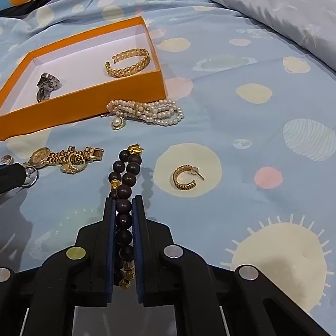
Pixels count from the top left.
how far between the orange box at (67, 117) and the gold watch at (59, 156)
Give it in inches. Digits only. 1.9
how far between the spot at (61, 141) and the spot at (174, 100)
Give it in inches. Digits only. 4.4
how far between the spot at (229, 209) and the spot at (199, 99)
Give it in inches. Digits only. 4.4
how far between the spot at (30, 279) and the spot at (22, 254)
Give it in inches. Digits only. 3.9
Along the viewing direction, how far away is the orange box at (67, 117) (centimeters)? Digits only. 22.0
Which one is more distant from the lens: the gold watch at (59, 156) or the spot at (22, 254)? gold watch at (59, 156)
